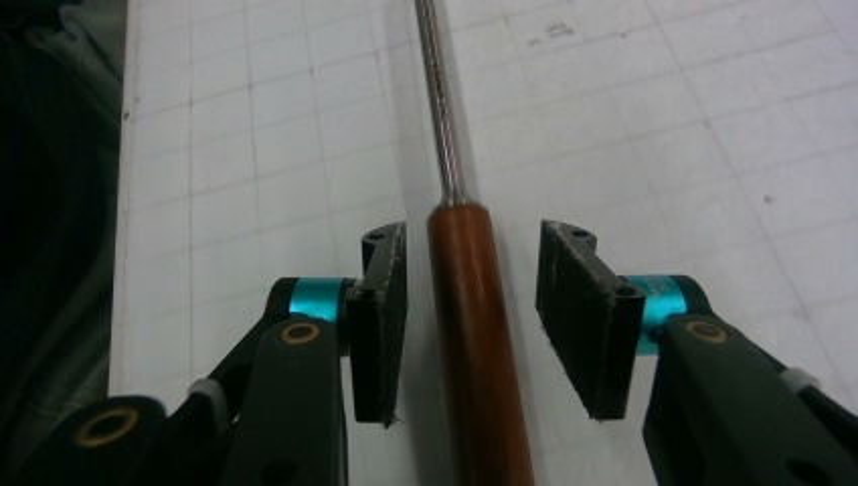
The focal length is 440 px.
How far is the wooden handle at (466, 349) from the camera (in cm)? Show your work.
Physical span ≈ 1.7 cm
Edges: (441, 353), (509, 343)
Span in the image = √((509 − 441)² + (353 − 343)²) = 69 px
Distance = focal length × physical span ÷ span in the image = 440 × 1.7 ÷ 69 = 10.8 cm
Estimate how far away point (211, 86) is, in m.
0.165
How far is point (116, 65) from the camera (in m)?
0.287
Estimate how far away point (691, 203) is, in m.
0.125
